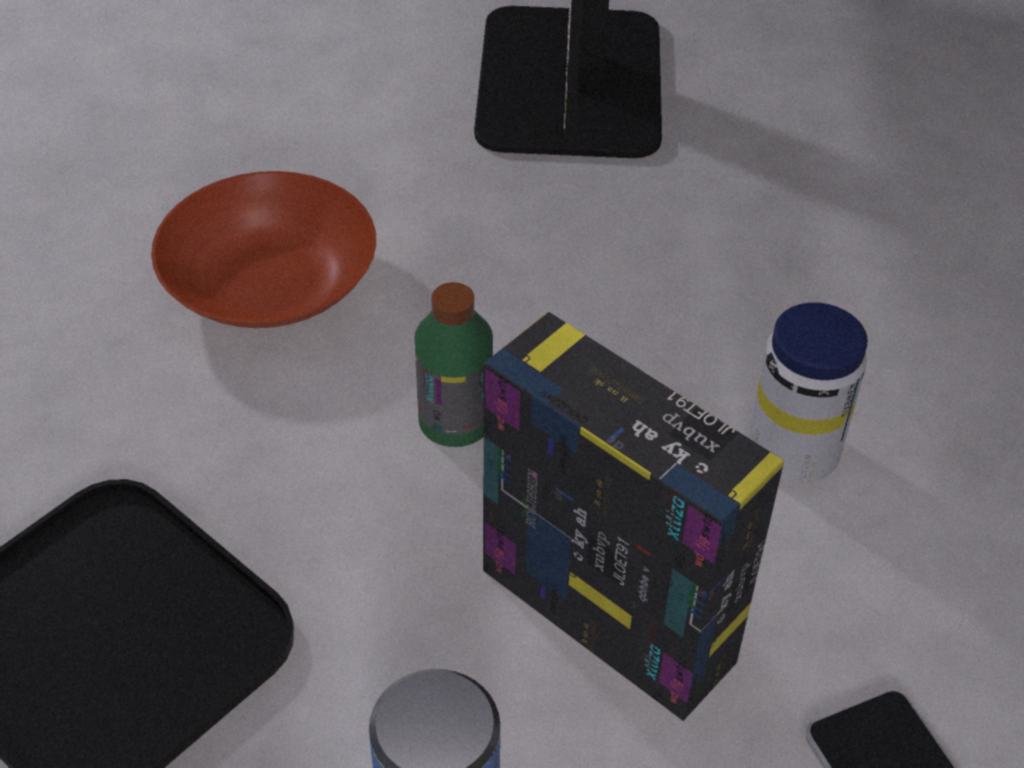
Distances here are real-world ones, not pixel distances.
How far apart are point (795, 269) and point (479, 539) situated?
0.38 metres

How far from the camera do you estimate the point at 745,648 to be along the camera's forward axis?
100.8 centimetres

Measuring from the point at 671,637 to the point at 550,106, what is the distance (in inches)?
24.46

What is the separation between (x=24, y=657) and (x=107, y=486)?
14.2cm

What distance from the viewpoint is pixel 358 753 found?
95.2 cm

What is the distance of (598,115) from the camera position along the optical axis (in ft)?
4.51

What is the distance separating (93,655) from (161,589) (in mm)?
64

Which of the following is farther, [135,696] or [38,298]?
[38,298]

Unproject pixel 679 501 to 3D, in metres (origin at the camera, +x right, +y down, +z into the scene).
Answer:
(0.092, 0.065, 0.829)

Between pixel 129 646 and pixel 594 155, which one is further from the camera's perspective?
pixel 594 155

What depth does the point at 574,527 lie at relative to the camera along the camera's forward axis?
924 mm

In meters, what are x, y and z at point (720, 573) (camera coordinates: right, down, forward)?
(0.119, 0.108, 0.860)

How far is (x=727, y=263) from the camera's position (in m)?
1.26

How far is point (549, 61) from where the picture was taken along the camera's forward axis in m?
1.43

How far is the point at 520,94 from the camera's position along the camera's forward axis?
139.4 cm

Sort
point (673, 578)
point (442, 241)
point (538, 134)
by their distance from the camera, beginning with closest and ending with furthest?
point (673, 578) → point (442, 241) → point (538, 134)

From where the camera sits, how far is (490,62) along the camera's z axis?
1.43 meters
